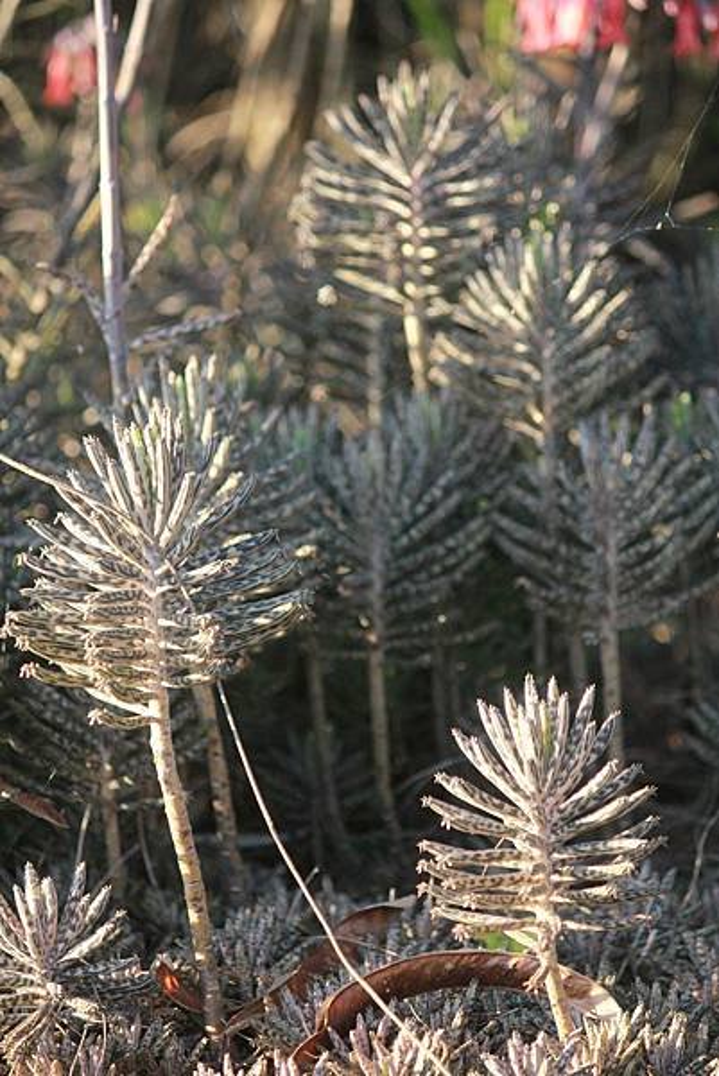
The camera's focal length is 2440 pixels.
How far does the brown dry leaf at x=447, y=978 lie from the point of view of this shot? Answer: 89.2cm.
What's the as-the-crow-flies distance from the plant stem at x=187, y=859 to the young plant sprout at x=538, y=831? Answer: 13.9cm.
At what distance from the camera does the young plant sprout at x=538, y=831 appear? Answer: 81.8cm.
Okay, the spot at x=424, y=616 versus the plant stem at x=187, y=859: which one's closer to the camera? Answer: The plant stem at x=187, y=859.
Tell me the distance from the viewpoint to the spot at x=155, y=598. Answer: 86.6cm.
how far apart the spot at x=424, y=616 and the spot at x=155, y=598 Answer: 29.5cm.
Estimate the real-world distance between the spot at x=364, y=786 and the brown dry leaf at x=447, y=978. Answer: 32.4cm.
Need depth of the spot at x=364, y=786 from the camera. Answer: 121.2cm.
